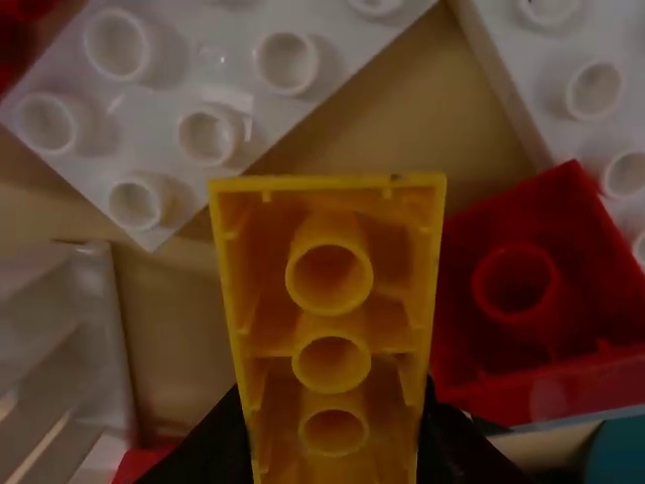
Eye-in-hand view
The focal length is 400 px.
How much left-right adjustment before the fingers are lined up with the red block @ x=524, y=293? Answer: 0.035 m to the right
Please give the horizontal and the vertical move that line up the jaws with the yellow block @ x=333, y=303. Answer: 0.000 m to the left / 0.036 m up
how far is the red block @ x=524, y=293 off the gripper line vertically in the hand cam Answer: 0.034 m up
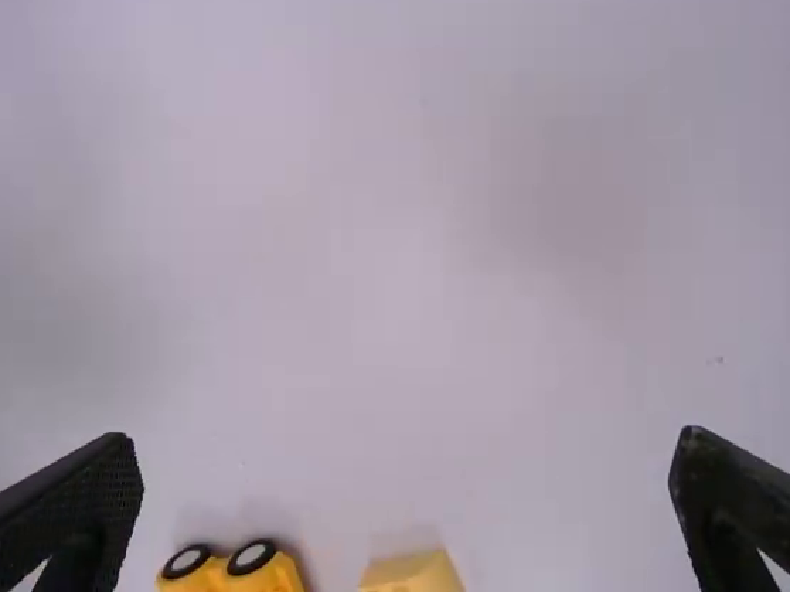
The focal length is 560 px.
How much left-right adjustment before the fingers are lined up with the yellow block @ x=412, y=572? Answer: 0.006 m to the right
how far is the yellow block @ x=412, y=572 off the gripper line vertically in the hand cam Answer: 0.197 m down
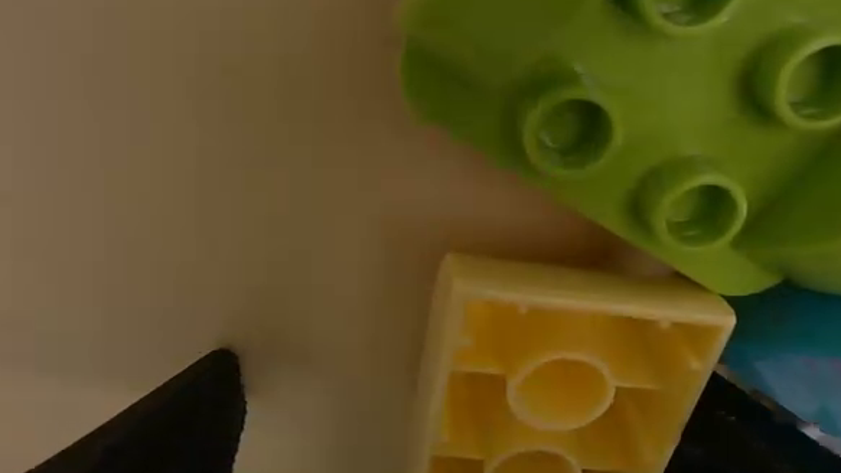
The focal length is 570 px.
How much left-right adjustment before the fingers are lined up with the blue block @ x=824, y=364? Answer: 0.045 m to the right
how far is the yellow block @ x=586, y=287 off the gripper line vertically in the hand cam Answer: 0.034 m up
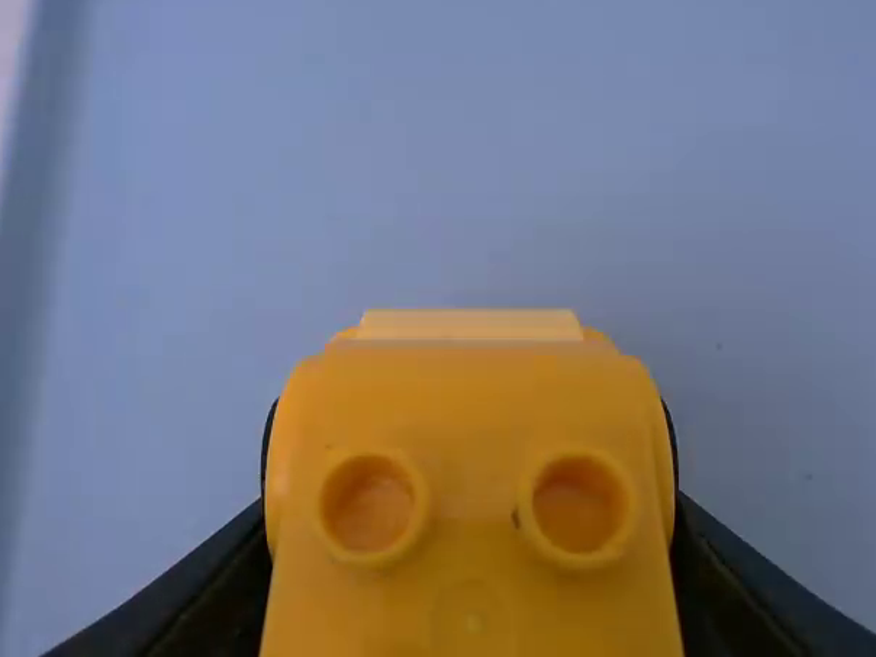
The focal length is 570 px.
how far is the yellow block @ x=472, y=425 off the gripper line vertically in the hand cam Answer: 0.031 m up
